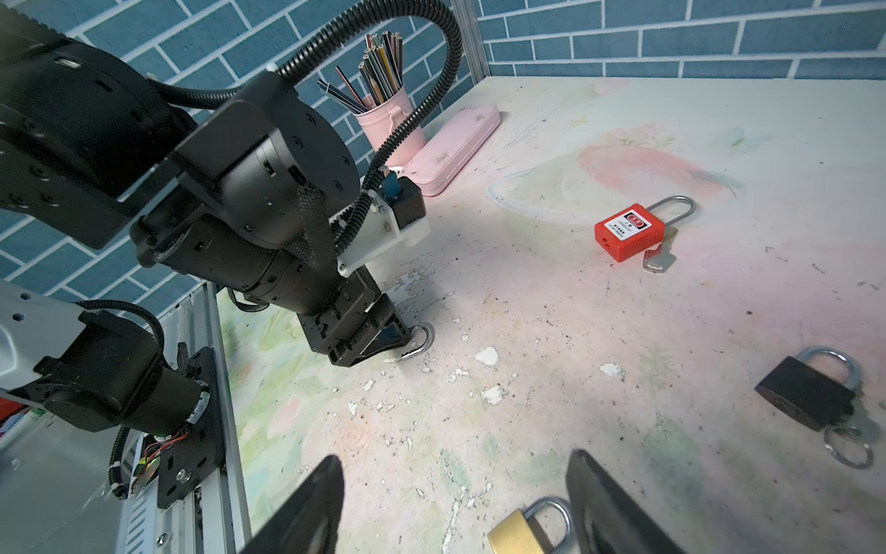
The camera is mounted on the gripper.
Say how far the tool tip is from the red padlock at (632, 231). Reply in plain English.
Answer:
The red padlock at (632, 231) lies roughly 0.274 meters from the fingertips.
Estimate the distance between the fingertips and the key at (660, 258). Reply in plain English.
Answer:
The key at (660, 258) lies roughly 0.278 meters from the fingertips.
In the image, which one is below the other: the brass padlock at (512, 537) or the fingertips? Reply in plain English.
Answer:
The brass padlock at (512, 537) appears below the fingertips in the image.
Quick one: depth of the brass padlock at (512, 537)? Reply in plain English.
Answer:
From the viewpoint of this photo, the brass padlock at (512, 537) is 0.197 meters away.
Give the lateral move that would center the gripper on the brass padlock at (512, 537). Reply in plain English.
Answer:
The lateral shift required before the jaws line up with the brass padlock at (512, 537) is 0.040 meters to the right.
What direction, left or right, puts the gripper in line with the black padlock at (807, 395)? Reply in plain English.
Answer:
To center on the black padlock at (807, 395), the arm must translate right.
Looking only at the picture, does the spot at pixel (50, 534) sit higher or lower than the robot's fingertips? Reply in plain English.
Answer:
In the picture, the spot at pixel (50, 534) appears lower than the robot's fingertips.
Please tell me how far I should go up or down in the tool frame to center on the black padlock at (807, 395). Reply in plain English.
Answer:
The gripper's vertical error to the black padlock at (807, 395), expressed in its own frame, is 0.046 meters down.
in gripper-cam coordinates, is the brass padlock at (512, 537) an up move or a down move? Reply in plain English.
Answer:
To point straight at the brass padlock at (512, 537), the robot's hand shifts in its camera picture down.
